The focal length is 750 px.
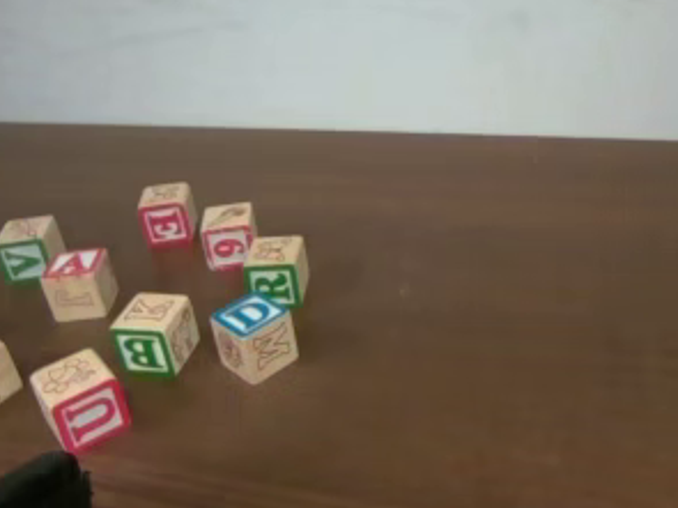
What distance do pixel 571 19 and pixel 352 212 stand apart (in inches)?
9.05

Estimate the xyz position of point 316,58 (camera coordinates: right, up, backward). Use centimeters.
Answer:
(-1.8, 16.7, -64.0)

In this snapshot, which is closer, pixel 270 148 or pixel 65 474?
pixel 65 474

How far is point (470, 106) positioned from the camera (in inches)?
24.37

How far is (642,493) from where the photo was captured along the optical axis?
296 mm

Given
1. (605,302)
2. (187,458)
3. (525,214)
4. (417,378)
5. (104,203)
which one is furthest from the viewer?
(104,203)

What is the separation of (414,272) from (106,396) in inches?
7.40

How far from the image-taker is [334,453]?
339 mm

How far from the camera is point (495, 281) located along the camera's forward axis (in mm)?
438

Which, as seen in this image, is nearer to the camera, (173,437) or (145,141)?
(173,437)

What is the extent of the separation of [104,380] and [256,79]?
0.379 m

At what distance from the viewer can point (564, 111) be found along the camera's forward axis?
23.46 inches

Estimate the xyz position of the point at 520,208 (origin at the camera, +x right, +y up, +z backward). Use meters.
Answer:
(0.127, 0.032, -0.509)

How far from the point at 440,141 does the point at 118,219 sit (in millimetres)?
260

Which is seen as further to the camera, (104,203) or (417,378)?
(104,203)

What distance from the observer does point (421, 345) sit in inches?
15.52

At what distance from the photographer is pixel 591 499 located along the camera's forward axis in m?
0.296

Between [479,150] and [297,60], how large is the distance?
17.7cm

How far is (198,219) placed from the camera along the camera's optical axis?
21.67 inches

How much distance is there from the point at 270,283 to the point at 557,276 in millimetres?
168

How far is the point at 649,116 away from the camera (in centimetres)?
57.6

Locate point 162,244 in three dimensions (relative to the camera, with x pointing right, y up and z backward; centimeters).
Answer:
(-11.6, 0.7, -52.1)

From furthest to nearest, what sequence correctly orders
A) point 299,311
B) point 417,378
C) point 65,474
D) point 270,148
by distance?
point 270,148 → point 299,311 → point 417,378 → point 65,474
